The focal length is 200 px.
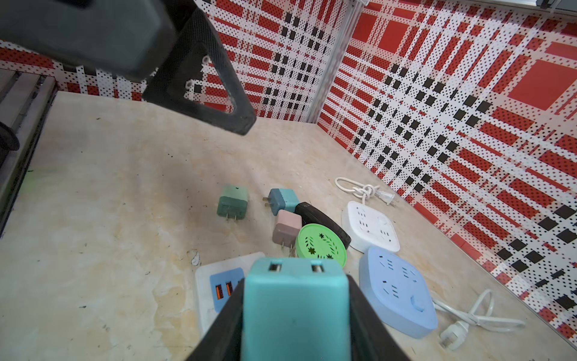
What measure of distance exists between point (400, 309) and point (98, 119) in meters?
0.568

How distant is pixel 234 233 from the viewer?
0.945 feet

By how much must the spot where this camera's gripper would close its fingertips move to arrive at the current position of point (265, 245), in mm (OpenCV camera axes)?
(-37, 43, 197)

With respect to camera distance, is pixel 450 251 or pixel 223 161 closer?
pixel 223 161

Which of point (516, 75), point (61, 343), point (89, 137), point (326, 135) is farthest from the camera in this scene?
point (326, 135)

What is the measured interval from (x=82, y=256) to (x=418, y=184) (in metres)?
0.713

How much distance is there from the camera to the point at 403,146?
623 mm

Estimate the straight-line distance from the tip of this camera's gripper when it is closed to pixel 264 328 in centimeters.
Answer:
2.3

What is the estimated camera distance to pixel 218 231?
0.281 metres

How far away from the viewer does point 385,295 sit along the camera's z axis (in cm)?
26.2

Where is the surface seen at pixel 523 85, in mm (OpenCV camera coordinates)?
(486, -179, 424)

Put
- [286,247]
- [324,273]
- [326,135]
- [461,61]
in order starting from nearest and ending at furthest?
[324,273], [286,247], [461,61], [326,135]

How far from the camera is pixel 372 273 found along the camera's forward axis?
0.283 m

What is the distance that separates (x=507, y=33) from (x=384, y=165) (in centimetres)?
38.5

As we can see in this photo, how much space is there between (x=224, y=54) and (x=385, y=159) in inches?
25.43

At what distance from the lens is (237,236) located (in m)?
0.285

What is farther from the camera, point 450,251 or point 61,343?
point 450,251

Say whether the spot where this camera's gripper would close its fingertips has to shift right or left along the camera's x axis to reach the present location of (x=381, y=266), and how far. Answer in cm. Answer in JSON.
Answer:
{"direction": "right", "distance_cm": 13.4}

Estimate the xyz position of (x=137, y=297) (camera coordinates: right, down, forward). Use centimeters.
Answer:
(-15.0, 11.0, 19.4)

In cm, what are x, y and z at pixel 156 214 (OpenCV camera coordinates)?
(-18.0, 4.7, 26.8)

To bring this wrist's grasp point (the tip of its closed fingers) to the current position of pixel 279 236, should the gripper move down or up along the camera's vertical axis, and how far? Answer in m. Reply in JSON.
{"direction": "down", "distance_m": 0.032}

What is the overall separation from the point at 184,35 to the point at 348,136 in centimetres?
69.9

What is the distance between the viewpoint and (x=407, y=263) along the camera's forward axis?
0.326 metres

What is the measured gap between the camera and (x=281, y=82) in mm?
711

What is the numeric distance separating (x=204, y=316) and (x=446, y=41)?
2.374ft

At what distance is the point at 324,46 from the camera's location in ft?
2.347

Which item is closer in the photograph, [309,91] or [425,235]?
[425,235]
